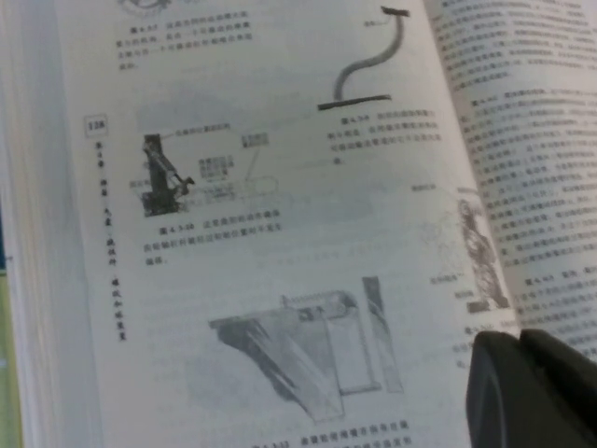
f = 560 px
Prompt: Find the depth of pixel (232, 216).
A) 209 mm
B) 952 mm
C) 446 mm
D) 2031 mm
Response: A

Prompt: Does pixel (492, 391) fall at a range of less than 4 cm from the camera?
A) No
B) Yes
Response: A

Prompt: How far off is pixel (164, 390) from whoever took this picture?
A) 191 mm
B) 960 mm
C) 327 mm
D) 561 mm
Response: A

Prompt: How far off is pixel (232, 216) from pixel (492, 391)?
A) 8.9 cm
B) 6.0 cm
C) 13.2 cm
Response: C

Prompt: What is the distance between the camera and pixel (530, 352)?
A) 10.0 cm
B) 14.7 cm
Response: A

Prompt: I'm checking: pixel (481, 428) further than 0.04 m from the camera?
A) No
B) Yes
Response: B

